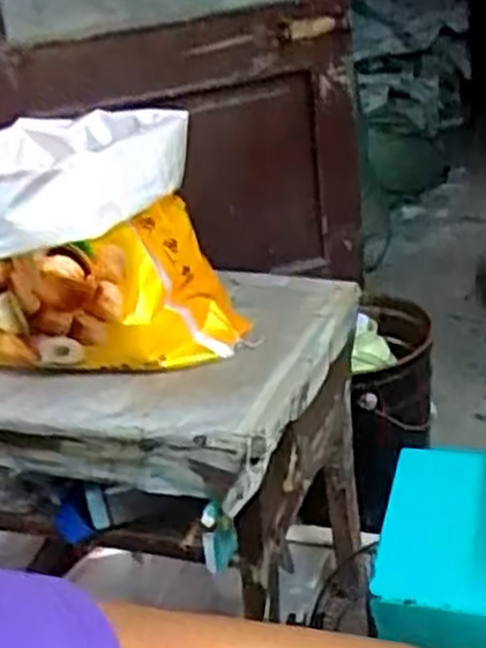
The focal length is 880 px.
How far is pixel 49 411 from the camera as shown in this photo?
977mm

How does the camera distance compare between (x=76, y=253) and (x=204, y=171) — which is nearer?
(x=76, y=253)

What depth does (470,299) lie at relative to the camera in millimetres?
2053

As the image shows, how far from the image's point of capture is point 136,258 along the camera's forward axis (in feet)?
3.202

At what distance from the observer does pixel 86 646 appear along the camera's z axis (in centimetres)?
25.5

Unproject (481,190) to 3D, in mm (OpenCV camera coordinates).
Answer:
(676, -377, 2488)

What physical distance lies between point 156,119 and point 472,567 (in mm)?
764

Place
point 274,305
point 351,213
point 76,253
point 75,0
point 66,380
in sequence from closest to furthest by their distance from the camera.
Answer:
point 76,253, point 66,380, point 274,305, point 75,0, point 351,213

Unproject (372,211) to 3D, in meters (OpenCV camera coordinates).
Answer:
(0.347, -0.298, 2.368)

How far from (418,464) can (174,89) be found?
119.3 cm

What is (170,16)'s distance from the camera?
1548 millimetres

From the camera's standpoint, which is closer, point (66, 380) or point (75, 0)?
point (66, 380)

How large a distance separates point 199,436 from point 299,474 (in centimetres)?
17.1

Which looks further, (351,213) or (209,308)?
(351,213)

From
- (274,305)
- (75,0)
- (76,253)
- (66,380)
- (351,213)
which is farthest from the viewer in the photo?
(351,213)

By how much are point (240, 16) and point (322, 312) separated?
735mm

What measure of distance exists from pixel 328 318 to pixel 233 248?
0.821m

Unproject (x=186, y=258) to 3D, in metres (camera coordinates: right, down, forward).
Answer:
(-0.068, -0.079, 1.085)

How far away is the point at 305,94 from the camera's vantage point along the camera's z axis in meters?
1.678

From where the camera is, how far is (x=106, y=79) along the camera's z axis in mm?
1556

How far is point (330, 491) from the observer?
1247 mm

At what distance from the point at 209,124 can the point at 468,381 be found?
735 mm

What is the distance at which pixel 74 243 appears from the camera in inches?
36.11
